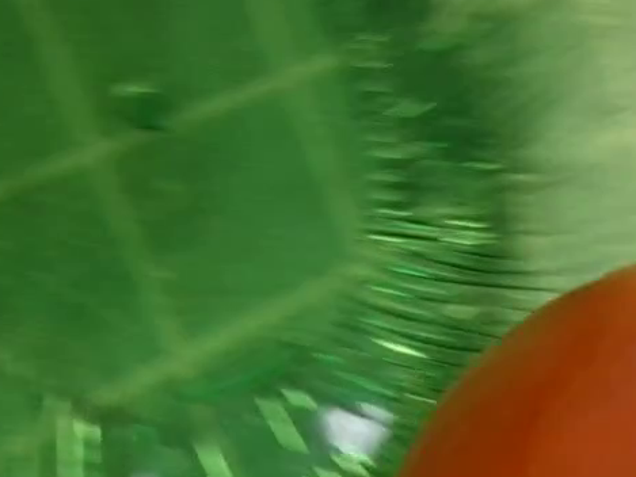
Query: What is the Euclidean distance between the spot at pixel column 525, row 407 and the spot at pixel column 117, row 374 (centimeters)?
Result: 13.0 cm
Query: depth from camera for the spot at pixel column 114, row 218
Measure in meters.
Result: 0.229 m
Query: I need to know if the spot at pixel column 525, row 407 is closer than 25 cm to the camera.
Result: yes
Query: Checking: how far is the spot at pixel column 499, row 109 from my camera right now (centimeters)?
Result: 28.1 cm
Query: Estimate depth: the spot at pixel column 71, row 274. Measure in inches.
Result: 8.7 in
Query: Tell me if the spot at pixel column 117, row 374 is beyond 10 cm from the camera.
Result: yes
